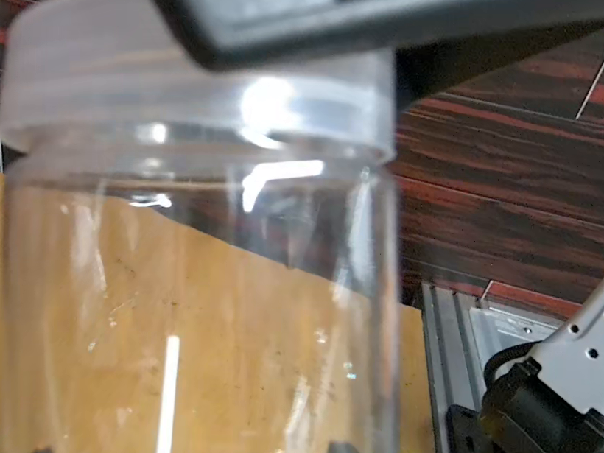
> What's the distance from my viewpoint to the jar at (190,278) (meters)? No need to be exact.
The depth is 0.06 m.
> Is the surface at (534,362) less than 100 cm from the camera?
yep
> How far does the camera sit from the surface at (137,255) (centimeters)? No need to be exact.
Roughly 5 cm from the viewpoint.
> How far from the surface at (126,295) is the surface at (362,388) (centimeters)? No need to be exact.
Roughly 3 cm in a straight line.
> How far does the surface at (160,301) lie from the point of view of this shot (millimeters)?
Its depth is about 55 mm.
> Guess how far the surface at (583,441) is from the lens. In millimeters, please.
Estimated at 407 mm.
